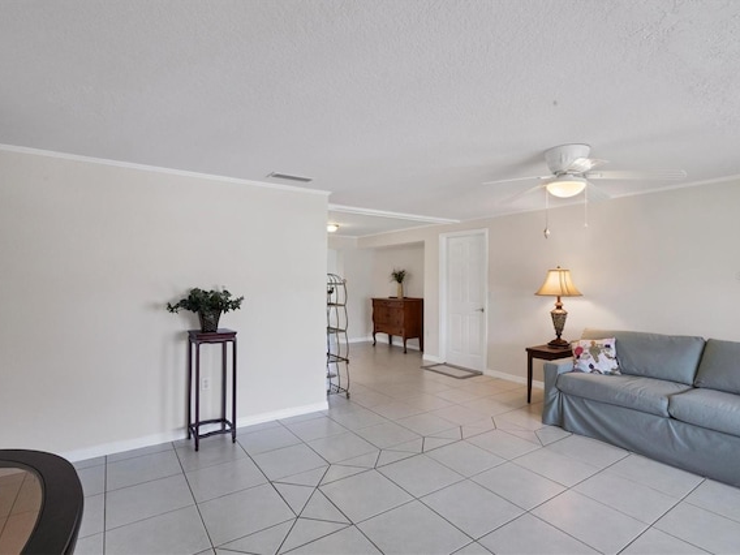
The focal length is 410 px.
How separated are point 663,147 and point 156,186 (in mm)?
3704

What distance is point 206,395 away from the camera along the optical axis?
3530mm

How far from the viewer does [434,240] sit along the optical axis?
6472 mm

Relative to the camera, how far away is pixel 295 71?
68.7 inches

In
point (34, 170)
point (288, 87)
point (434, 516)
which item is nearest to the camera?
point (288, 87)

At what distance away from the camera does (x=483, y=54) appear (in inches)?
63.3

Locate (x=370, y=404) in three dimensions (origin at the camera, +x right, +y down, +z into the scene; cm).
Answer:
(0, 136, 435)

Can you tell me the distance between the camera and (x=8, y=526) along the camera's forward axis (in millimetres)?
925

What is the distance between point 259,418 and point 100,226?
2095 millimetres

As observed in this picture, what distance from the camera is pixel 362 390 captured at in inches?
193

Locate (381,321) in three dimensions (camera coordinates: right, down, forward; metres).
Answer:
(0.21, 0.86, 8.00)

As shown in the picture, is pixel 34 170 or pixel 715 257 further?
pixel 715 257

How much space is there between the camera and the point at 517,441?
3.39 meters

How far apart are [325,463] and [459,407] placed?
1.81m

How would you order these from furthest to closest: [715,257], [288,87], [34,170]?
[715,257], [34,170], [288,87]

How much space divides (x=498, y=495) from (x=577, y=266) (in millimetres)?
3009

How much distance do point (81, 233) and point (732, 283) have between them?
5293mm

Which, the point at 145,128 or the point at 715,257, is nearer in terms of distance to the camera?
the point at 145,128

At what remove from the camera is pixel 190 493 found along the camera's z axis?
99.7 inches

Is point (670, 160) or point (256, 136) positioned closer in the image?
point (256, 136)

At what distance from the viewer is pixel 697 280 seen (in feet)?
12.3

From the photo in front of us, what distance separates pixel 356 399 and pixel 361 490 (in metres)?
1.95

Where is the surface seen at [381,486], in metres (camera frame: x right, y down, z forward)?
(0.07, 1.35, 2.64)
